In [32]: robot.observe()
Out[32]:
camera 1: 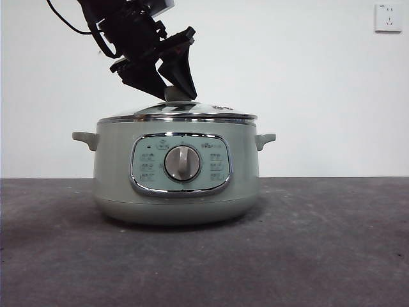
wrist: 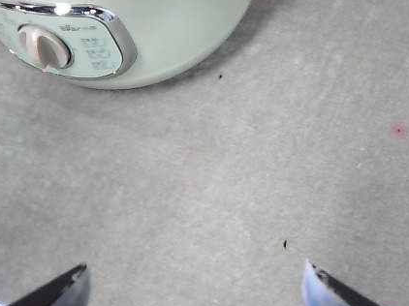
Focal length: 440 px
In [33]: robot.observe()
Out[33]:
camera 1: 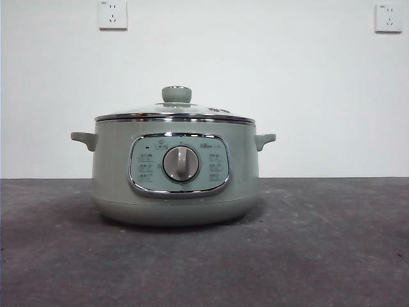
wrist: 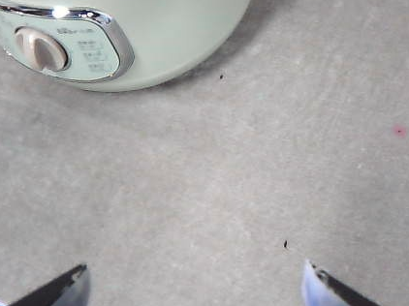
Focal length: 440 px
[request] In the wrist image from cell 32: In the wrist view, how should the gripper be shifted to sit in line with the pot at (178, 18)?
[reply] 18 mm to the left and 74 mm up
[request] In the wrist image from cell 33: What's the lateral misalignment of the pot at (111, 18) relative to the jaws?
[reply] 64 mm to the left
